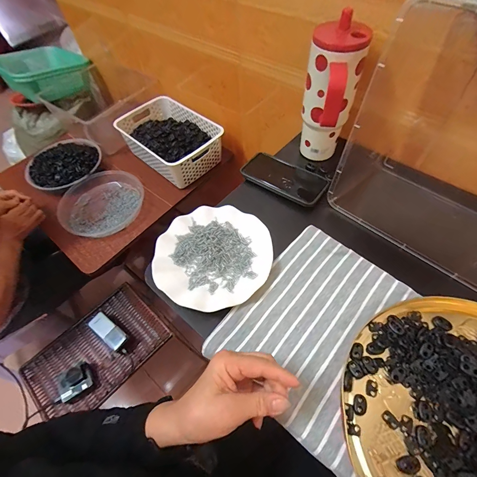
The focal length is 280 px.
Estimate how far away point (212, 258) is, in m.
0.428
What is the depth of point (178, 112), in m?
0.823
